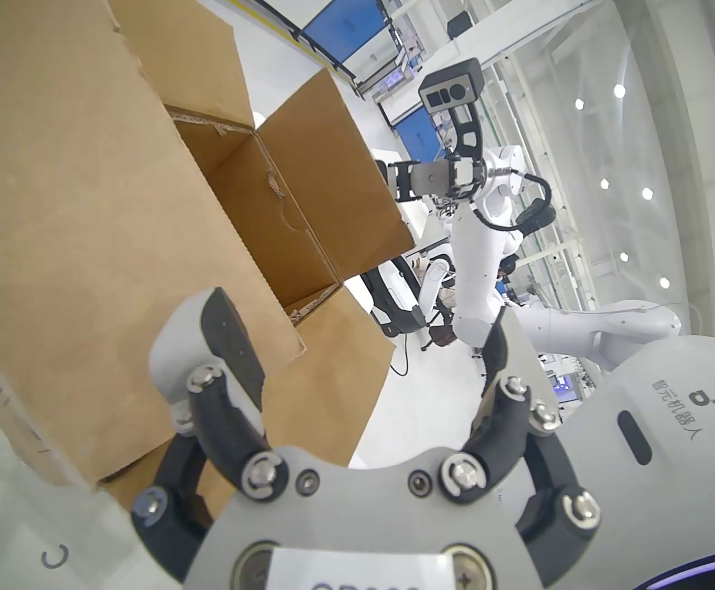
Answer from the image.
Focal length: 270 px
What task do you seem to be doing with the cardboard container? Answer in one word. Packing
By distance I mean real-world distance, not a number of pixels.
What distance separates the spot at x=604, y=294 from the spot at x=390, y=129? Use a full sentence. The distance of the spot at x=604, y=294 from the spot at x=390, y=129 is about 6.11 m.
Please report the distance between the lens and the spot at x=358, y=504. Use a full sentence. In this image, the depth of the spot at x=358, y=504 is roughly 0.05 m.
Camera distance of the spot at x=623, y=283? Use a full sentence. Relative to the camera, the spot at x=623, y=283 sits at a depth of 5.74 m.
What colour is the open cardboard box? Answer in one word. Brown
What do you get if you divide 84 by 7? Dividing 84 by 7 gives 12.
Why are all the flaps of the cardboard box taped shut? They aren't; the box is open.
